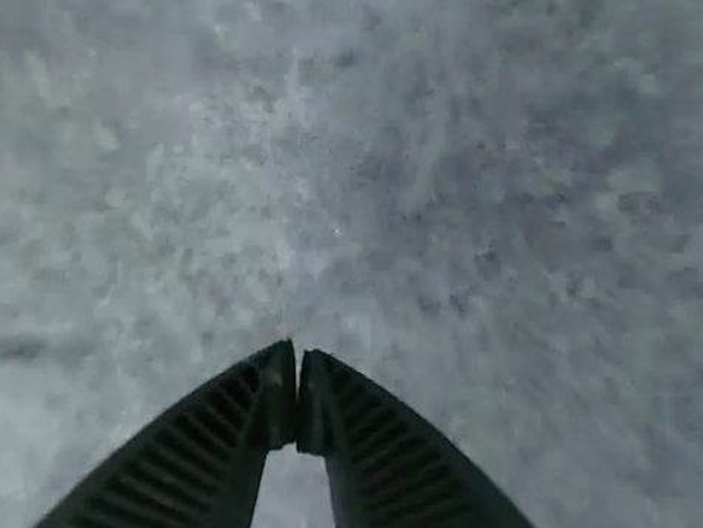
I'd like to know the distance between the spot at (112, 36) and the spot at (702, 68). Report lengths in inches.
Around 5.8 inches.
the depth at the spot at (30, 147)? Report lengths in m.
Around 0.176 meters.
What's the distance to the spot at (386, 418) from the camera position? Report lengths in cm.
Around 11.2 centimeters.
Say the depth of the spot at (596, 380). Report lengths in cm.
Around 16.6 centimeters.
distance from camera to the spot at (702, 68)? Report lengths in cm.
Around 16.0 centimeters.
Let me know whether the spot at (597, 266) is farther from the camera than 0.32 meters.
No.
